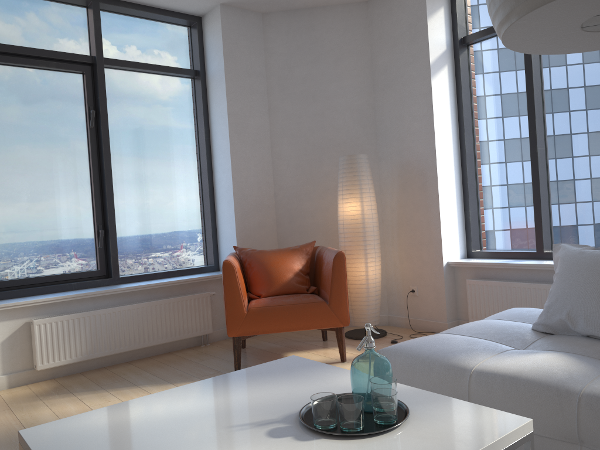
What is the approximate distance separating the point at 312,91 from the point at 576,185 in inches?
93.7

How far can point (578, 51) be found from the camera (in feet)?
4.83

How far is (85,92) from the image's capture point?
170 inches

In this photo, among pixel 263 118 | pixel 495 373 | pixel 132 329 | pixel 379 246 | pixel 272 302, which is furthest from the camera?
pixel 263 118

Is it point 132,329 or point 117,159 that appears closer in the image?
point 132,329

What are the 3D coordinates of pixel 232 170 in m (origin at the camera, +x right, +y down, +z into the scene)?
(-0.60, -0.49, 4.65)

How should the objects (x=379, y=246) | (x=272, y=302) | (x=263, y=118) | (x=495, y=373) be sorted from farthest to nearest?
(x=263, y=118) > (x=379, y=246) > (x=272, y=302) > (x=495, y=373)

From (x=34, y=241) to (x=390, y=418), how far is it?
3.51 m

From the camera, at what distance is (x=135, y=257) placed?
14.9 ft

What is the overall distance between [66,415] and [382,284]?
9.33 feet

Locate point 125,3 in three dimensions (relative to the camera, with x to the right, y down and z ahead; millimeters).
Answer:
(-1493, -1893, 4434)

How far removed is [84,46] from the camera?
433 cm

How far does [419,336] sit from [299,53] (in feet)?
9.11

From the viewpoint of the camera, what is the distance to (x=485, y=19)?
4.38 m

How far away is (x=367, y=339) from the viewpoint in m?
1.59

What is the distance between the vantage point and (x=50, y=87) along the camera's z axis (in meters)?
4.16

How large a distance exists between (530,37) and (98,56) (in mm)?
3828

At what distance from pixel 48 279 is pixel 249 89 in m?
2.37

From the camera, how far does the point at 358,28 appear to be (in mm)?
4800

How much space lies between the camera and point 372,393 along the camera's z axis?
1.48 m

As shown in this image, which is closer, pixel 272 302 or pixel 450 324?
pixel 272 302

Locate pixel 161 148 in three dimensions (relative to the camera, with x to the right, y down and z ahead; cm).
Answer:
(-126, -70, 473)

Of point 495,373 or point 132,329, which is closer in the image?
point 495,373
